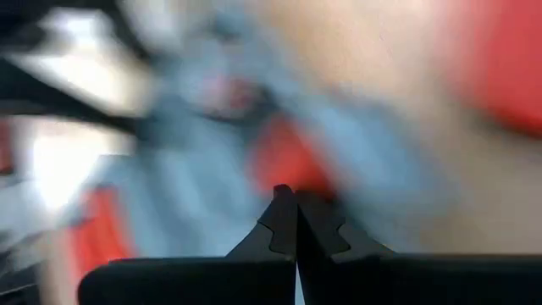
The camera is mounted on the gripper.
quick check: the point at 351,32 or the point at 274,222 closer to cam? The point at 274,222
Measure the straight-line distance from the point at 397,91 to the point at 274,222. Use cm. 7.5 centimetres
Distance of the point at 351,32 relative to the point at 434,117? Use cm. 5.1 centimetres
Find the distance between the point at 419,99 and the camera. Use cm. 10.3 centimetres
